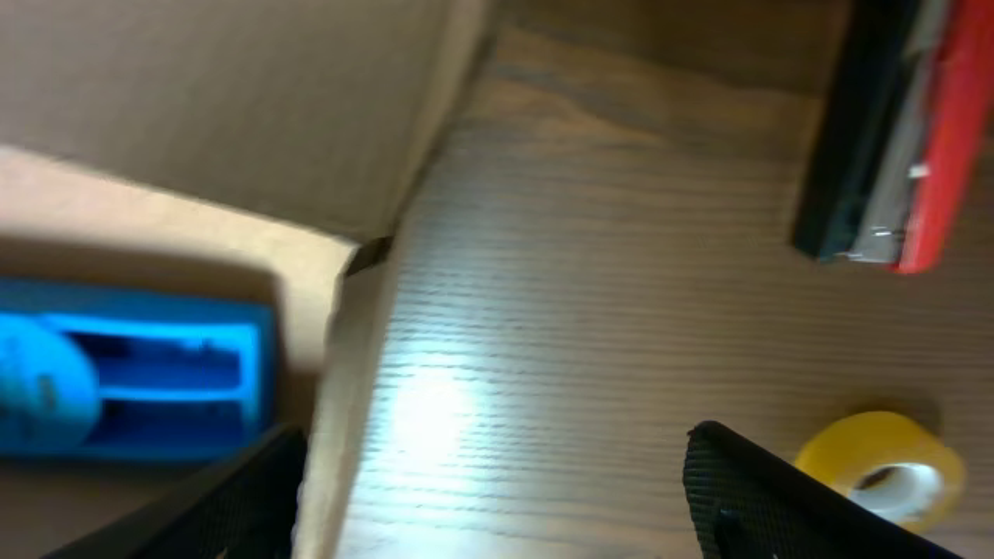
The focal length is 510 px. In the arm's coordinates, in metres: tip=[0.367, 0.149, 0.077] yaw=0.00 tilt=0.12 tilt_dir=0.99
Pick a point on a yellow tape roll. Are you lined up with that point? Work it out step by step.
Yellow tape roll: pixel (875, 457)
Spot straight below the gripper: (476, 293)
Gap right in the image ~ 0.157 m
Gap up in the image ~ -0.068 m
Image right, in the arm's axes = (cos(yaw), sin(yaw)) = (cos(0.00), sin(0.00)) = (1.000, 0.000)
Image up, in the arm's axes = (-sin(yaw), cos(yaw)) = (0.000, 1.000)
Move = gap right * image right + gap up * image up = 0.157 * (1.000, 0.000) + (-0.068) * (0.000, 1.000) = (0.157, -0.068) m
Target = tip + move = (0.367, 0.149) + (0.157, -0.068) = (0.524, 0.081) m
Distance to move = sqrt(0.157**2 + (-0.068)**2) = 0.171 m
Lined up (within 0.02 m)? 0.171 >= 0.02, so no
